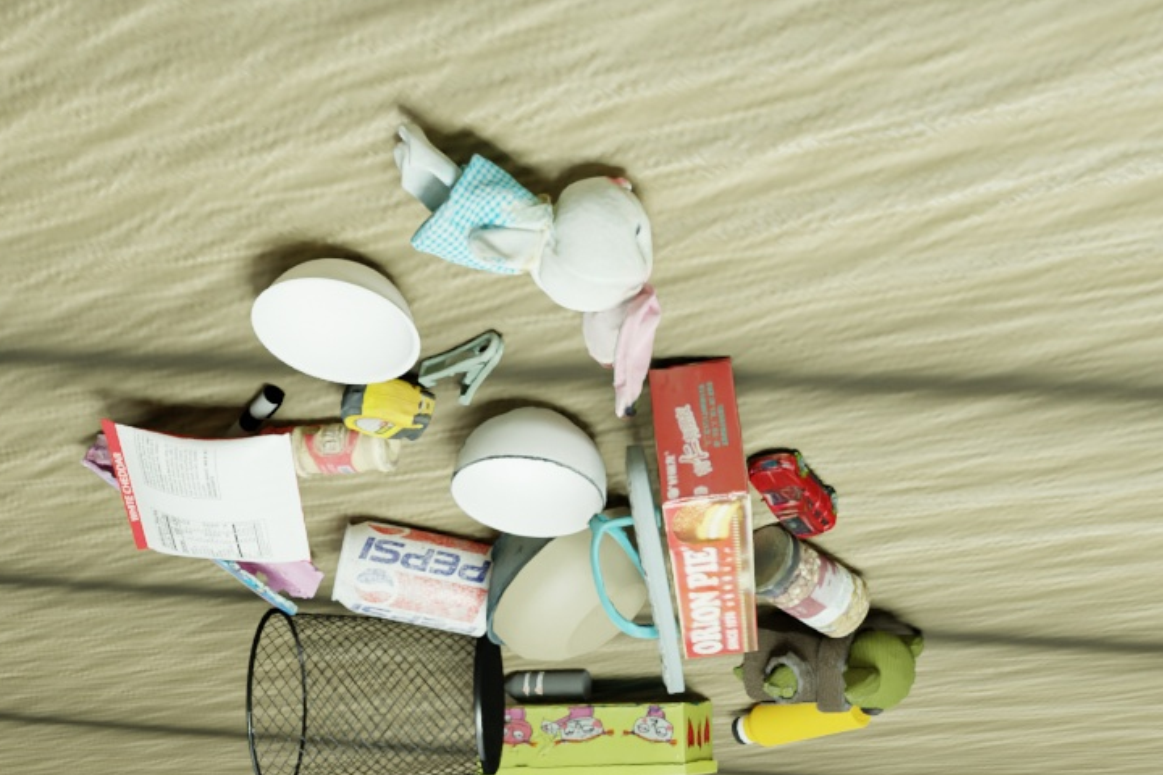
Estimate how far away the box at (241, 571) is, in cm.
124.7
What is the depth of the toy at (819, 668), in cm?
126.9
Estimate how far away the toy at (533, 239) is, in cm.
86.3
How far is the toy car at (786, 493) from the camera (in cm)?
110.9
